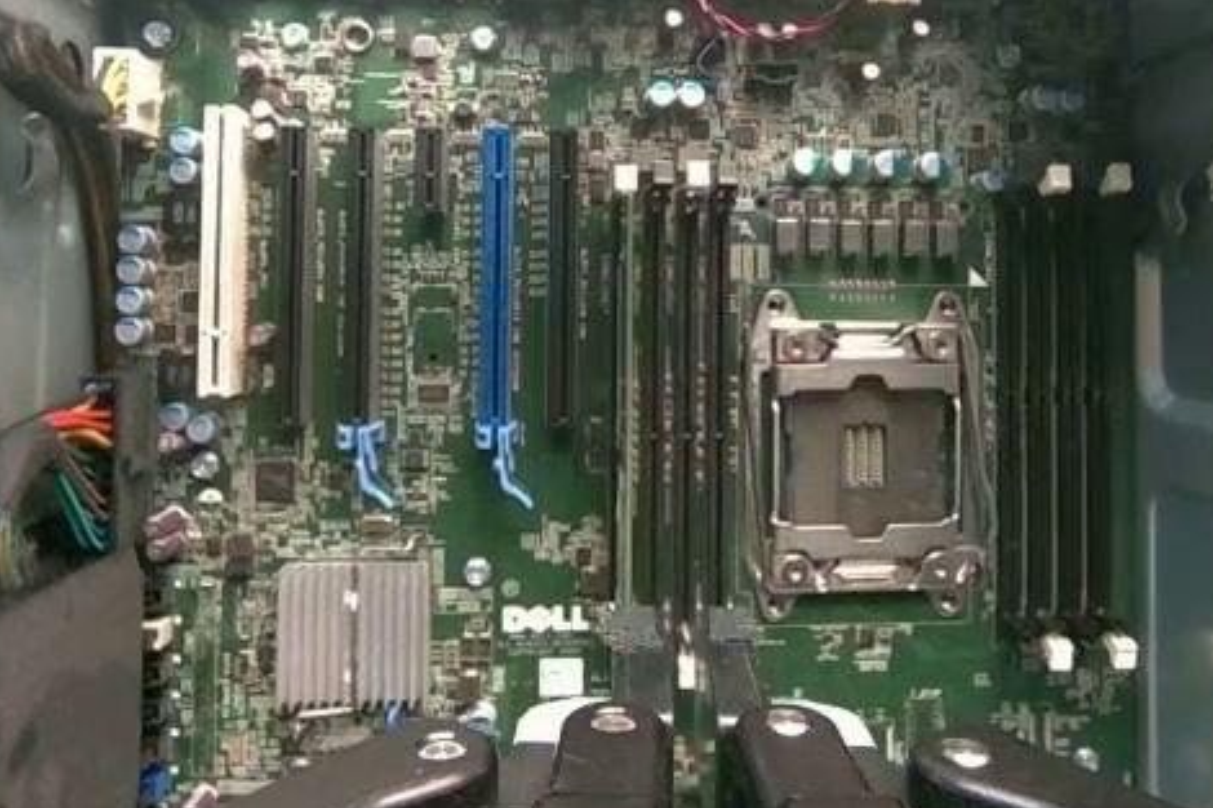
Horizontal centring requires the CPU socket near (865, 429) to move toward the left.
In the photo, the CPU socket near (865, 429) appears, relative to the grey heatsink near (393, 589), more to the right.
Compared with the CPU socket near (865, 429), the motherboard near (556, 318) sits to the left in the photo.
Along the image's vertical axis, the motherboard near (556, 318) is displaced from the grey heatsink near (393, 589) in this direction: up.
